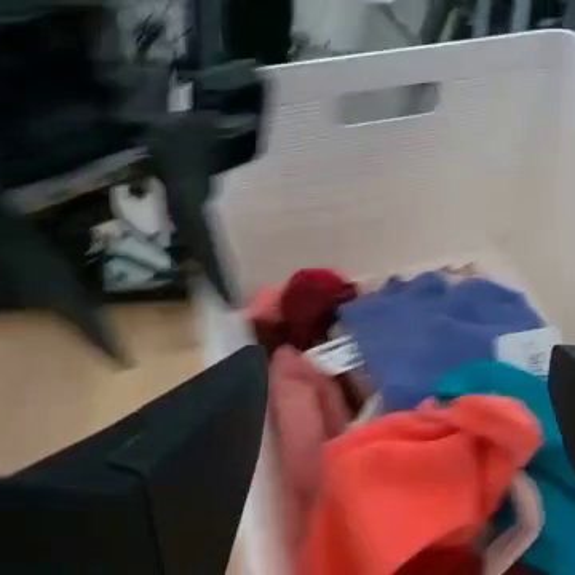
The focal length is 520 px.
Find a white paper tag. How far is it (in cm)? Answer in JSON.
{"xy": [334, 356], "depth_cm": 31.0}
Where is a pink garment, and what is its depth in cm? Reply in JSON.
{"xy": [305, 398], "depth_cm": 29.0}
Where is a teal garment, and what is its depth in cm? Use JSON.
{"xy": [572, 550], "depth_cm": 22.5}
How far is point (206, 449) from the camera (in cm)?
7.8
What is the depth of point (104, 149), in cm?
21.6
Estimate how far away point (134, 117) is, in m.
0.22
